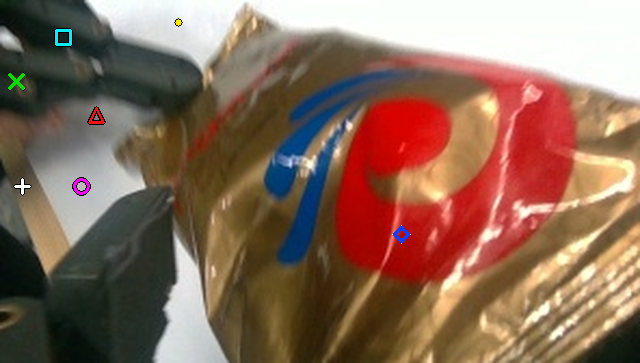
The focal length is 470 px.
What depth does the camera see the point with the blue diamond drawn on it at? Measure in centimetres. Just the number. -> 7.4
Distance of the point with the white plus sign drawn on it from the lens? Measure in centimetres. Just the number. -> 24.6
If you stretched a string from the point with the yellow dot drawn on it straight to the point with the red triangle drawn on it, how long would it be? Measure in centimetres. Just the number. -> 6.6
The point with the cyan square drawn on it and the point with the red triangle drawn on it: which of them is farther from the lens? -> point with the red triangle drawn on it
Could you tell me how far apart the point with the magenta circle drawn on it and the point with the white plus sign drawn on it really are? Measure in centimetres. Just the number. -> 5.0
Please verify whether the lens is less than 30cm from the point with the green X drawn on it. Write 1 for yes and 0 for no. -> 1
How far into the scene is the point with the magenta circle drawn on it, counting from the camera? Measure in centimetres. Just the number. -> 22.5
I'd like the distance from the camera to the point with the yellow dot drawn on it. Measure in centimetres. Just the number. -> 24.4
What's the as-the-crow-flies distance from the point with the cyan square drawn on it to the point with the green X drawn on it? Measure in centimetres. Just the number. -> 3.1
